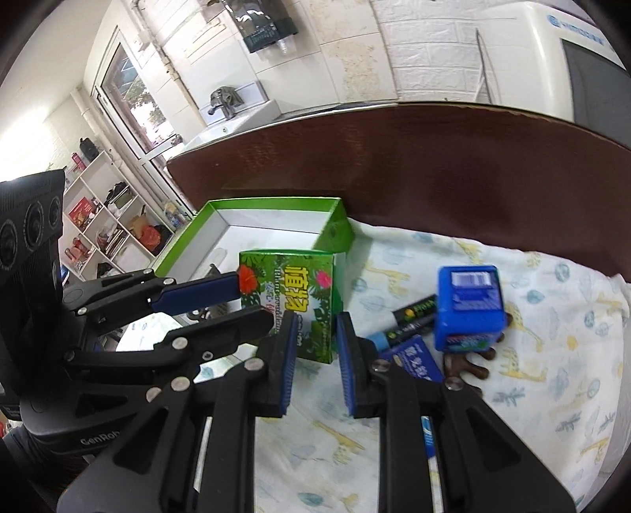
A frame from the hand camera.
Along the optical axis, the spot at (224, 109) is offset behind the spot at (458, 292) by 62.8 cm.
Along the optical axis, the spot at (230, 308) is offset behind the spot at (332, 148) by 8.9 cm.
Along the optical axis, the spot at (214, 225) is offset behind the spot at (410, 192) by 21.1 cm.
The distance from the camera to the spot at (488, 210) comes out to 18.5 cm.
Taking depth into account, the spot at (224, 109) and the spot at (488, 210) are 97.3 cm apart.
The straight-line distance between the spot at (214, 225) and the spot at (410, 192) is 35.9 cm.
